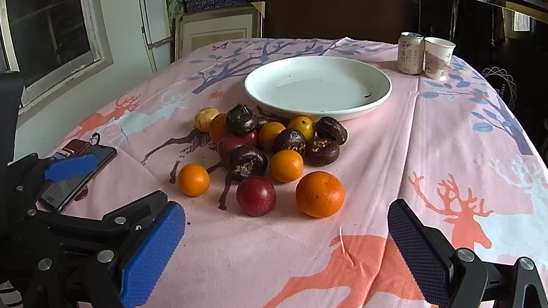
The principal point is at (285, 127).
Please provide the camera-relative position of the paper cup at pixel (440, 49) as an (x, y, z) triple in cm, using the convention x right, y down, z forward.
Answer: 32.0, -17.4, 44.3
